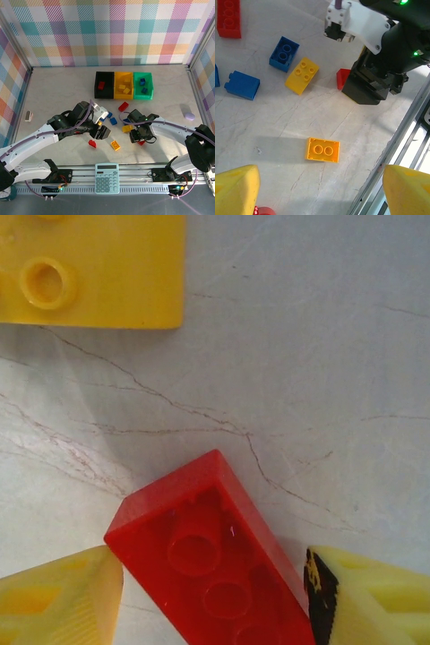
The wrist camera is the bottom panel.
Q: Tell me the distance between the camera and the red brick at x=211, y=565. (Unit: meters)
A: 0.086
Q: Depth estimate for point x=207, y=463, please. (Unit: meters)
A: 0.091
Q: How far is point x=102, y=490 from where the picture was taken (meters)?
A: 0.104
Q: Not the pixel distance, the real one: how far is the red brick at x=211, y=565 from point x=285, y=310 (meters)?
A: 0.065
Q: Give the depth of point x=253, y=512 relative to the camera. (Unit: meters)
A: 0.097
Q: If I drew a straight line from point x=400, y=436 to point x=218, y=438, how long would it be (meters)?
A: 0.050
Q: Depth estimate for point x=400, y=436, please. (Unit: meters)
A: 0.098
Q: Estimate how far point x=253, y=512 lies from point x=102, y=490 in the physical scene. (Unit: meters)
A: 0.045
